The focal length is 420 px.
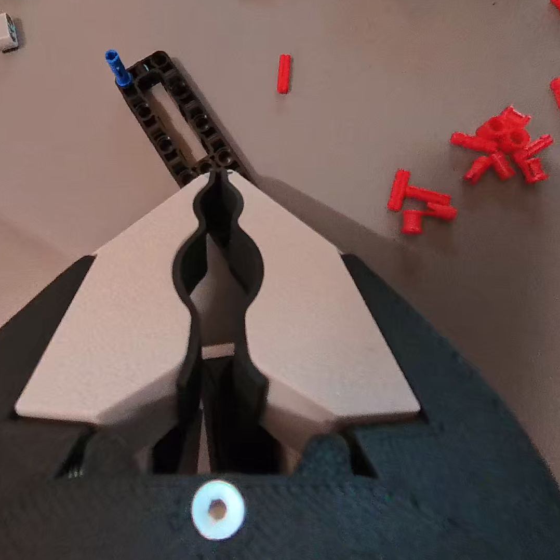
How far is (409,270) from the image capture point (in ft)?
0.520

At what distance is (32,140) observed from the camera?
0.149 metres

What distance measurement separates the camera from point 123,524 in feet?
0.166

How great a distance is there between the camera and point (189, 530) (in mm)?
51

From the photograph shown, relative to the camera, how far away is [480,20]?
167 mm

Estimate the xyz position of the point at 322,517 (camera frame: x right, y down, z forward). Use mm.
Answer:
(4, 26, 55)

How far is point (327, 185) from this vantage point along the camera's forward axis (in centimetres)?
15.8

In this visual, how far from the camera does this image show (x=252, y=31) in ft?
0.521

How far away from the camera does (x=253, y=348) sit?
0.076 metres

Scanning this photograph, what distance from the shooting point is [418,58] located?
0.164m
